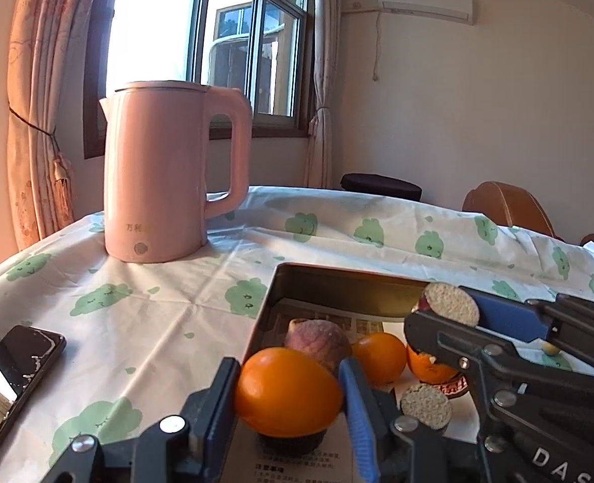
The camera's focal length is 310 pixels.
Question: In this image, which is closer: the spot at (x=490, y=398) or the point near (x=315, y=344)?
Answer: the spot at (x=490, y=398)

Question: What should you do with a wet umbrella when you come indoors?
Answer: Leave it open somewhere to dry.

Question: What distance is there between the point near (x=315, y=344) and the spot at (x=269, y=460)? Answer in millimeters.
Answer: 70 mm

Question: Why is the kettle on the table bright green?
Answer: It isn't green; it's pink.

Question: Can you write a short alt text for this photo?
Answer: A robot gripper holds an orange fruit above a tray on a table with a cloud-patterned cloth.

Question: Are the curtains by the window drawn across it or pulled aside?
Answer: The curtains are pulled aside, leaving the window uncovered.

Question: From this vantage point, how far off is the pink kettle near (x=167, y=175)? Answer in millimeters.
Answer: 323 mm

